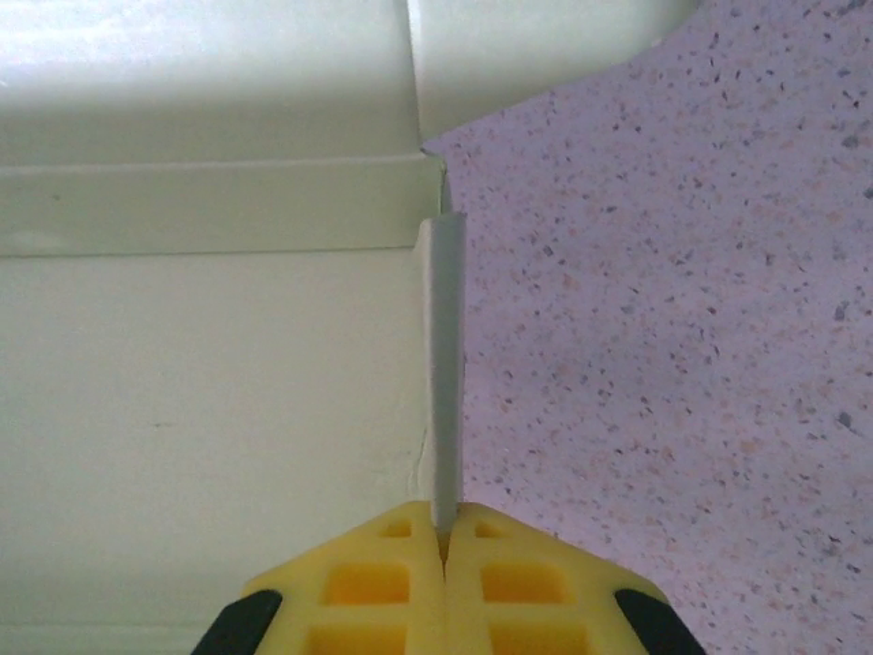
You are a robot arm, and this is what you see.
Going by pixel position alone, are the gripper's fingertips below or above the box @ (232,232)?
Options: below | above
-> below
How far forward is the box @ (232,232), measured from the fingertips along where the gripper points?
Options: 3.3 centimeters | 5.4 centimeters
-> 5.4 centimeters
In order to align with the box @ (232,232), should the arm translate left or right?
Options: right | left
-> left
